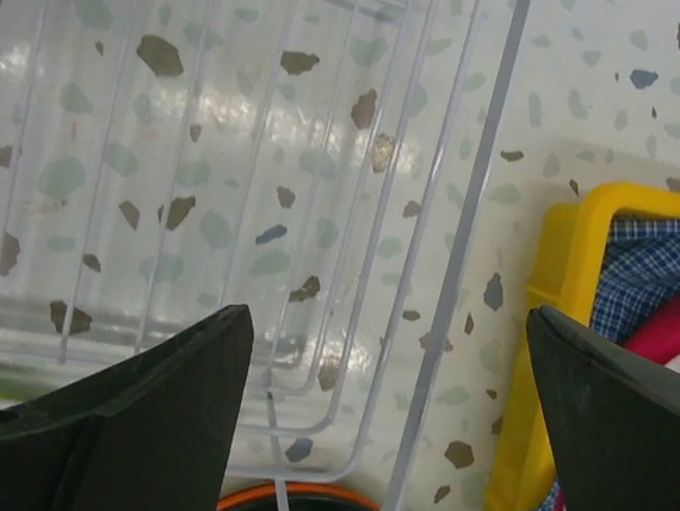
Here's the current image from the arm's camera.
[INFO] depth of the spot at pixel 244,308 (meters): 0.148
[INFO] the spot at pixel 93,256/the spot at pixel 675,417 closer to camera: spot at pixel 675,417
[INFO] range to the spot at pixel 80,149 (meters): 0.257
